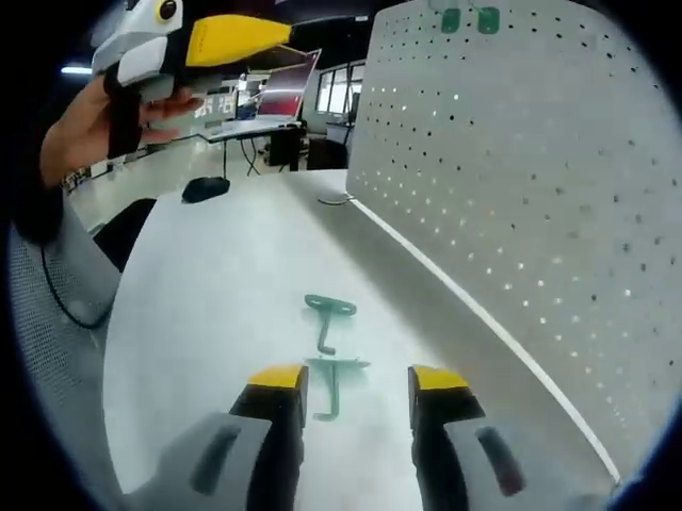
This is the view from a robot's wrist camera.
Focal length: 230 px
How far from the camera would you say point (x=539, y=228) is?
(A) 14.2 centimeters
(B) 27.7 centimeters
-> A
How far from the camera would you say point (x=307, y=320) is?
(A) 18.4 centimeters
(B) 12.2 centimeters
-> A
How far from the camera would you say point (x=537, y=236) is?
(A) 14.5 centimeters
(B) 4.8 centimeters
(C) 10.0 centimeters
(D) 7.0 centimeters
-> A
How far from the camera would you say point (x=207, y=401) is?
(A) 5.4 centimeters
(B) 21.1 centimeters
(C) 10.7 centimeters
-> C
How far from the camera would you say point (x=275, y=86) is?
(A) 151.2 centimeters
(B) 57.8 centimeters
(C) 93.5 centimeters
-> B
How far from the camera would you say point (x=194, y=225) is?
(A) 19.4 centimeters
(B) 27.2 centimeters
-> B
